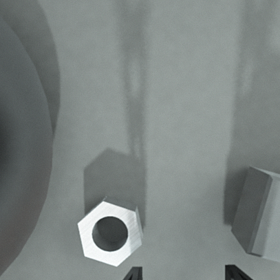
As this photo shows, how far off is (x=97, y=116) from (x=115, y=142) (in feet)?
0.049

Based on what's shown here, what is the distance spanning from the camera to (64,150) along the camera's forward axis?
169 millimetres

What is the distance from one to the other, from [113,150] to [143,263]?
0.057 metres

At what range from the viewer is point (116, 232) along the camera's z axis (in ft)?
0.556

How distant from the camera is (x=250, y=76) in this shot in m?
0.163

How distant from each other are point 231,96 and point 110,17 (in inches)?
2.67

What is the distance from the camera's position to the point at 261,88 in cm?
16.3

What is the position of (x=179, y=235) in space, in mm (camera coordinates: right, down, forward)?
(19, 46, 168)

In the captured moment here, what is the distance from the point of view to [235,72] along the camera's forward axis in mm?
163

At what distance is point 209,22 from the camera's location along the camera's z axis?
0.535ft

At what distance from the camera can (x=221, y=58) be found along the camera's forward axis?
0.536 feet

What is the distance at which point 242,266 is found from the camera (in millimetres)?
167

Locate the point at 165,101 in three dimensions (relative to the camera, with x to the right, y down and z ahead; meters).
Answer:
(0.012, -0.018, 0.166)

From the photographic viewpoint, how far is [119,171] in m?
0.168

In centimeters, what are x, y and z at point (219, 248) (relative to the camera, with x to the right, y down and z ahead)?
(3.9, 5.3, 16.7)
